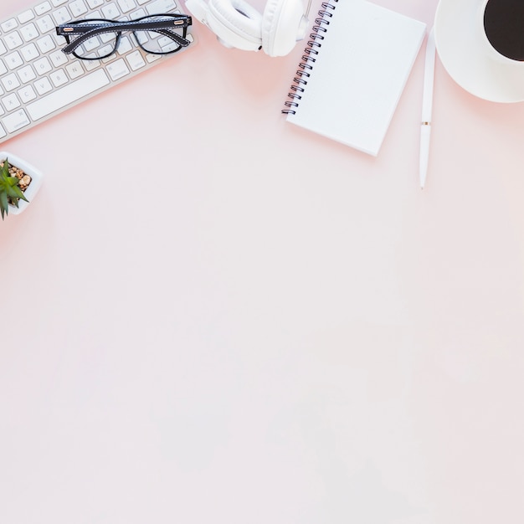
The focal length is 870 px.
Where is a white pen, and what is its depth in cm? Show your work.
Pixel: (426, 106)
Opposite edges: (423, 188), (431, 29)
Apparent size = sqrt((431 - 423)**2 + (188 - 29)**2) = 159 px
Actual size ~ 16.7 cm
Distance = focal length * actual size / apparent size = 870 * 16.7 / 159 = 91.4 cm
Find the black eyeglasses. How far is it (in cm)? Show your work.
Pixel: (111, 33)
Opposite edges: (58, 34), (187, 31)
Apparent size = sqrt((187 - 58)**2 + (34 - 31)**2) = 129 px
Actual size ~ 13.4 cm
Distance = focal length * actual size / apparent size = 870 * 13.4 / 129 = 90.4 cm
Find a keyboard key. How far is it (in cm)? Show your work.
Pixel: (68, 94)
Opposite edges: (29, 114), (106, 75)
Apparent size = sqrt((106 - 29)**2 + (114 - 75)**2) = 86 px
Actual size ~ 9.1 cm
Distance = focal length * actual size / apparent size = 870 * 9.1 / 86 = 92.1 cm
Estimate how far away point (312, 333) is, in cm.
96.1
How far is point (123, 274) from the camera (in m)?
0.96
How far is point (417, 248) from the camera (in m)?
0.95
